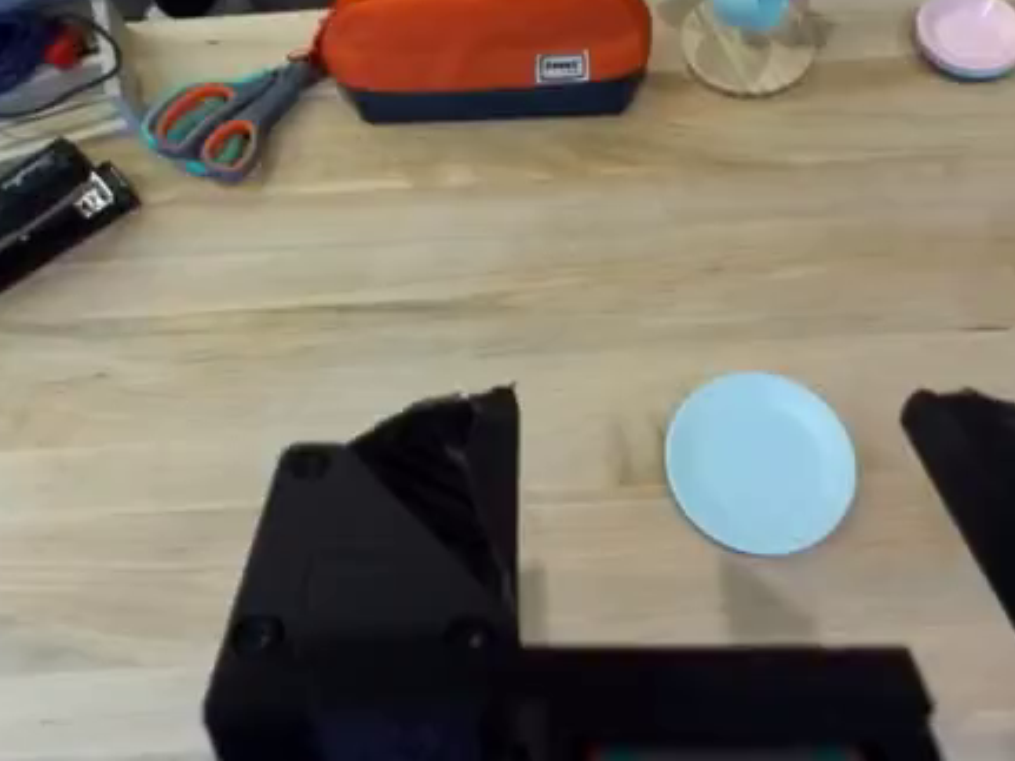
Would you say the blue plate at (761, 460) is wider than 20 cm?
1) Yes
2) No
2
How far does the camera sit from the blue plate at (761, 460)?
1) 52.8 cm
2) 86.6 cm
1
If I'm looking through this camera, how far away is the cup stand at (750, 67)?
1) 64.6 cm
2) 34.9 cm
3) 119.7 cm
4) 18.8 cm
1
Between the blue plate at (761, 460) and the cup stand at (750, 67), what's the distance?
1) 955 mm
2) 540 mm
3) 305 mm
3
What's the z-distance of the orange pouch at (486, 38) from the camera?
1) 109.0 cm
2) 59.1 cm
2
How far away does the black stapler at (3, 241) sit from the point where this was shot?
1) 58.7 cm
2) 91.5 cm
1
